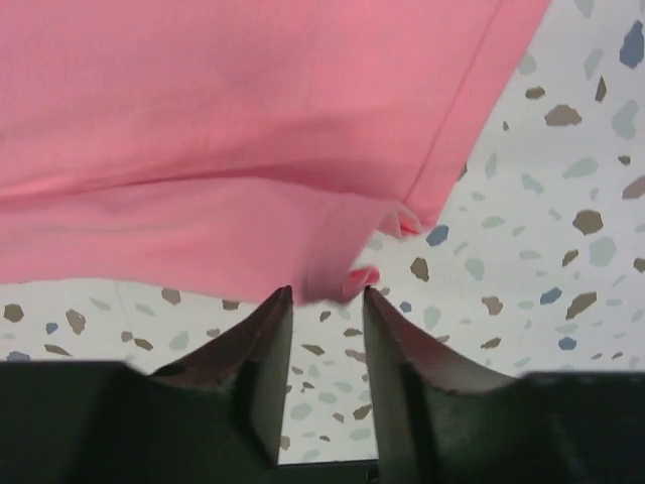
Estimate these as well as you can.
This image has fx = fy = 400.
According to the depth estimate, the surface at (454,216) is 24.3 centimetres from the camera.
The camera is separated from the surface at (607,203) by 24.3 centimetres.
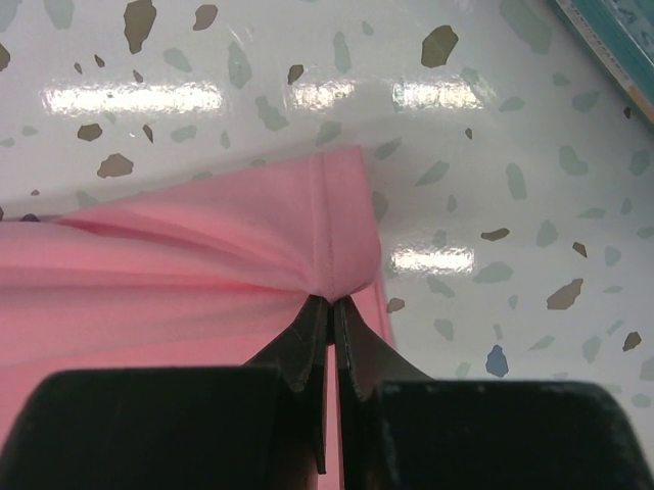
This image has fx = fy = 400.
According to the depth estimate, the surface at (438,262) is 21.5 centimetres from the camera.
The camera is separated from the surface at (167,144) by 20.4 centimetres.
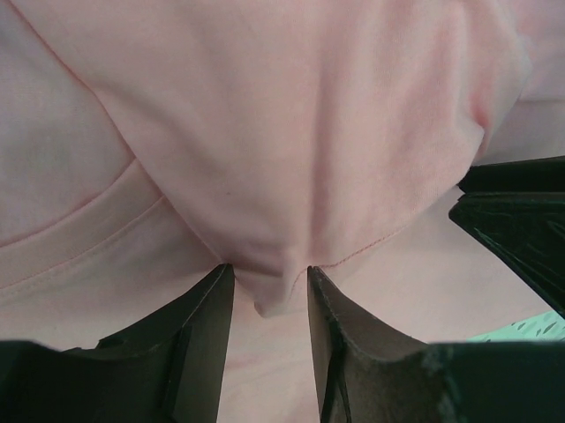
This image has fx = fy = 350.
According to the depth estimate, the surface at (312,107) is 13.2 centimetres from the camera.
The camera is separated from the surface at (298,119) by 13.2 centimetres.
